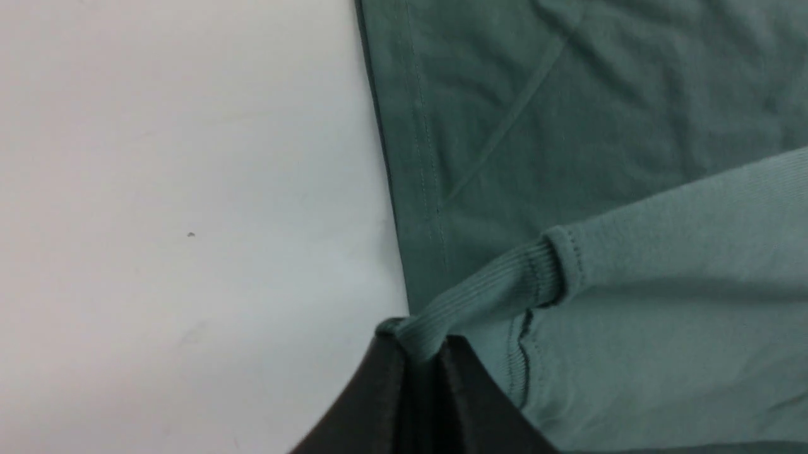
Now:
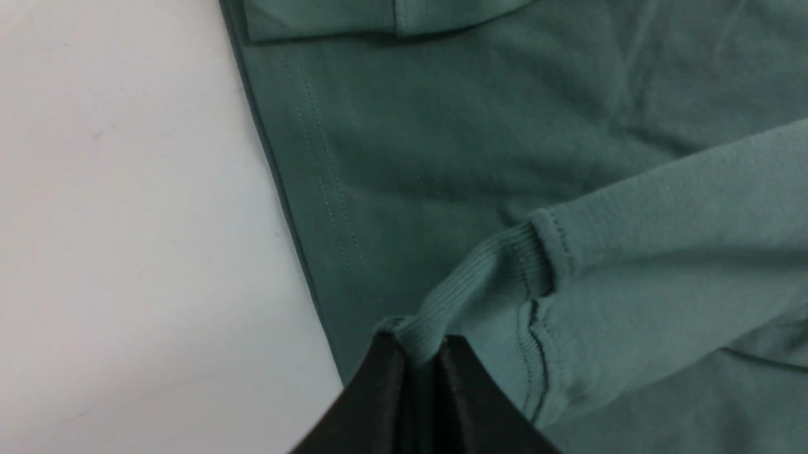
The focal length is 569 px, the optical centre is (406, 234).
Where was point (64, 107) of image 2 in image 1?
out of view
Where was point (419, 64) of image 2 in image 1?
out of view
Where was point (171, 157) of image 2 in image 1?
out of view
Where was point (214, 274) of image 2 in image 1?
[281, 19]
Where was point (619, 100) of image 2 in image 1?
out of view
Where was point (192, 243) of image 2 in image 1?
out of view
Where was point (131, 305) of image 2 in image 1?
[205, 36]
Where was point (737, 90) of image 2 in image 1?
out of view
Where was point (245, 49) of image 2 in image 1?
out of view
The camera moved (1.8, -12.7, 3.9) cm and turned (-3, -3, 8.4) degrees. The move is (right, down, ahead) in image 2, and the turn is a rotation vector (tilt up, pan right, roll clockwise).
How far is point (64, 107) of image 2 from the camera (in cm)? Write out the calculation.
In image 1: out of view, so can't triangulate
Estimated depth ≈ 24.1 cm
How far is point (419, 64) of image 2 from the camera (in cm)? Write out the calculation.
In image 1: out of view, so can't triangulate
Estimated depth ≈ 22.6 cm
